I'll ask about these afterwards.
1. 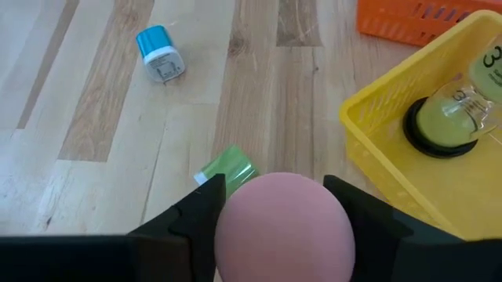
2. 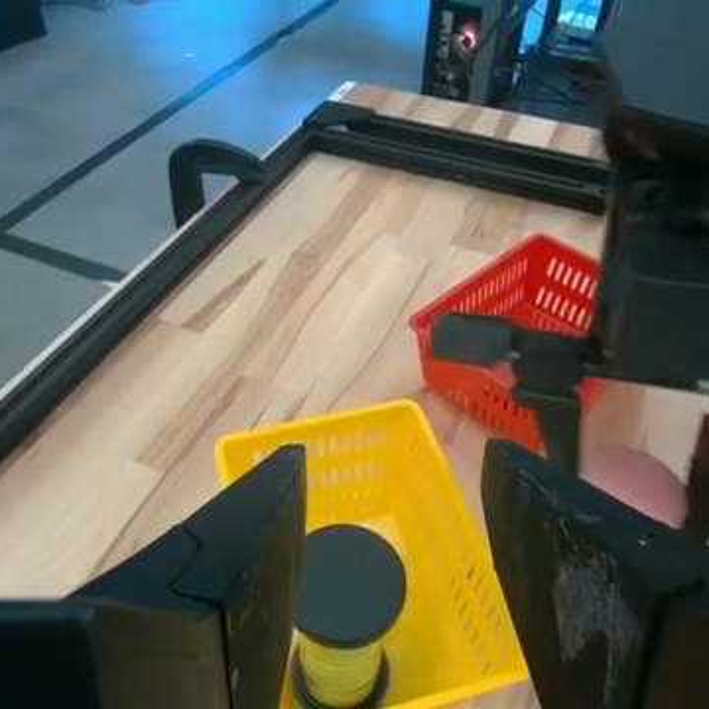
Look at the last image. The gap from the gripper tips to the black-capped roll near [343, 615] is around 13.4 centimetres.
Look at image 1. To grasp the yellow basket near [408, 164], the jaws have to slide right.
